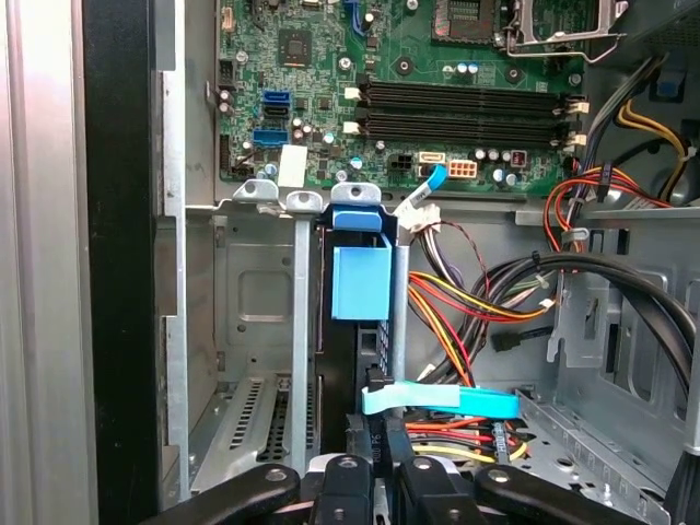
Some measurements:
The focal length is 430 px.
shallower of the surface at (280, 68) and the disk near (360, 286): the disk near (360, 286)
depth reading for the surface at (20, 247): 29.2 cm
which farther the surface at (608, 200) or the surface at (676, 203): the surface at (676, 203)
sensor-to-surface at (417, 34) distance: 28.3 cm
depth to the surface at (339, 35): 27.8 cm
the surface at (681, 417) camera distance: 21.1 cm
